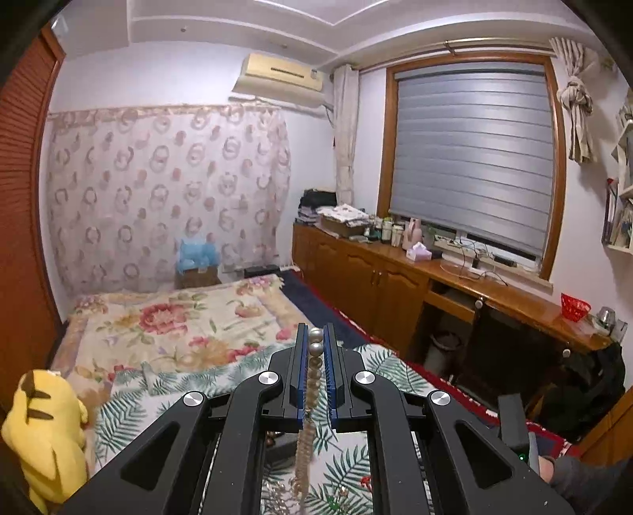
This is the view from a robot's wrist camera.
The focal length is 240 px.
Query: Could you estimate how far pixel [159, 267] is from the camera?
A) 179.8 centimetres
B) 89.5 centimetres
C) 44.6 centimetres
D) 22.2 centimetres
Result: A
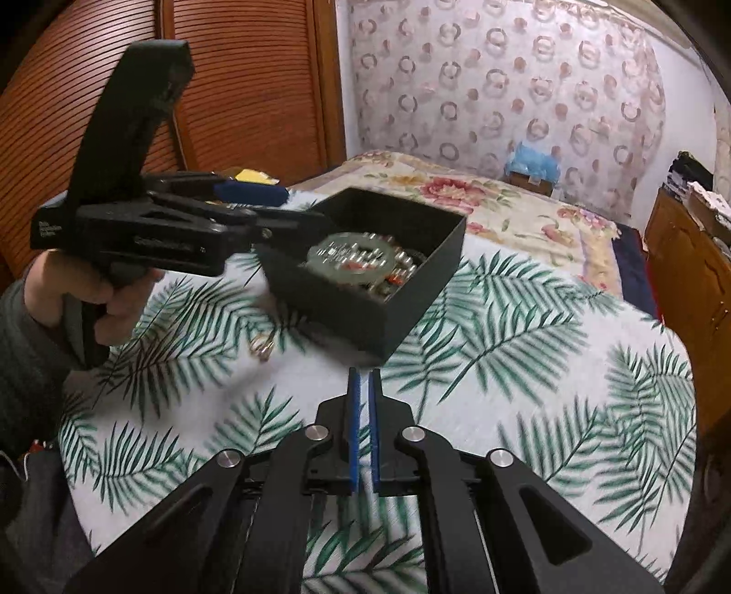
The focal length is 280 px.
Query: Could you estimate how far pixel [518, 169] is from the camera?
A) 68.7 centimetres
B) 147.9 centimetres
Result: B
